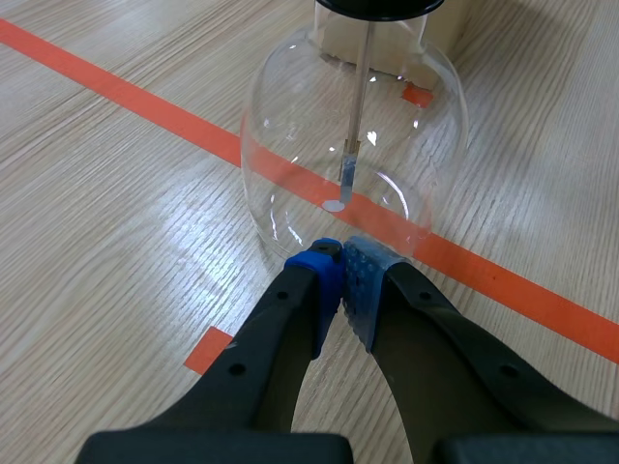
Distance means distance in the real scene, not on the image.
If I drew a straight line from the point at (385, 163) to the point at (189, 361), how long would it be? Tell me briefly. I'd say 15.3 centimetres.
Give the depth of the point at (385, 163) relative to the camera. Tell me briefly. Somewhere near 22.9 centimetres.
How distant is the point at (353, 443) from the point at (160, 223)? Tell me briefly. Straight line: 14.1 centimetres.
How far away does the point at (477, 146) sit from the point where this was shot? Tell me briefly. Somewhere near 24.0 centimetres.
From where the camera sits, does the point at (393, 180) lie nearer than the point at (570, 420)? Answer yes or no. no
